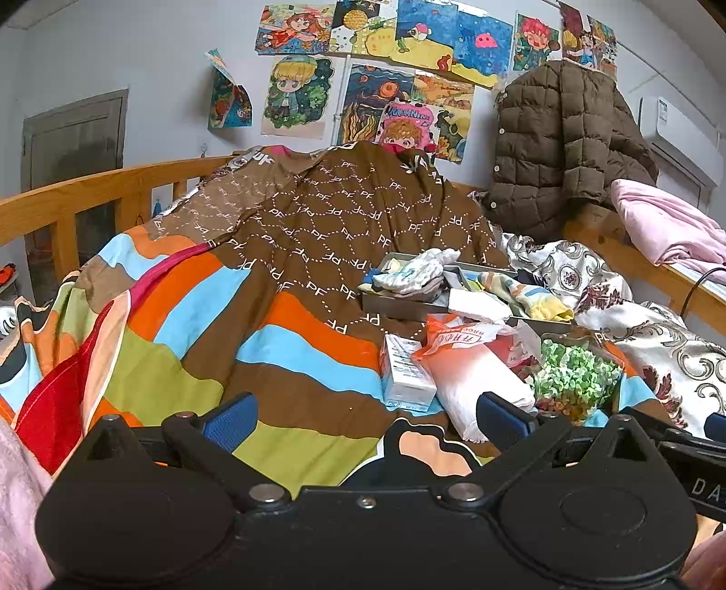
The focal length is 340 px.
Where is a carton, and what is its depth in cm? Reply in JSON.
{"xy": [403, 371], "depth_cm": 38.4}
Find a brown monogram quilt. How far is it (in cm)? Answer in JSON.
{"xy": [354, 218], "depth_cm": 75.2}
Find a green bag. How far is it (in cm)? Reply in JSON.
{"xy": [576, 381], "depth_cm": 38.1}
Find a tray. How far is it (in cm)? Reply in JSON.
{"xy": [399, 306], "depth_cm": 54.7}
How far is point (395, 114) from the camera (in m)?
1.214
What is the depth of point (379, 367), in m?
0.437
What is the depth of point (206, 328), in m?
0.345
